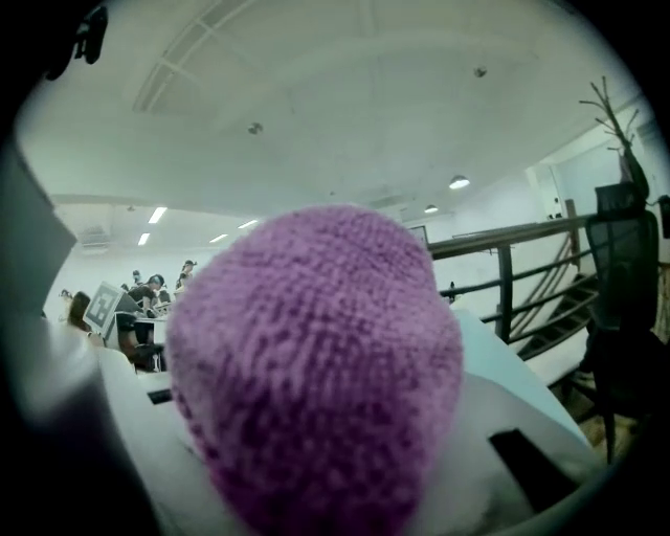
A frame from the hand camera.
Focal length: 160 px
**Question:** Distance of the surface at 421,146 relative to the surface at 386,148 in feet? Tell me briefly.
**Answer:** Looks like 2.7ft.

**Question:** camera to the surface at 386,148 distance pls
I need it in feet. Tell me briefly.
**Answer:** Close to 10.0ft.

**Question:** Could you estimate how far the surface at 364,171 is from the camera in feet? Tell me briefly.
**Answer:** Roughly 12.5ft from the viewpoint.

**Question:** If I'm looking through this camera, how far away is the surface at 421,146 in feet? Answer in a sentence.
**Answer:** The camera is 9.4ft from the surface at 421,146.

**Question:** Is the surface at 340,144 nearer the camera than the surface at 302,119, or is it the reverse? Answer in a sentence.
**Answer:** Pretty sure it's the surface at 302,119.

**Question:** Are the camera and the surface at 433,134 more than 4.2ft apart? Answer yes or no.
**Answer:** yes

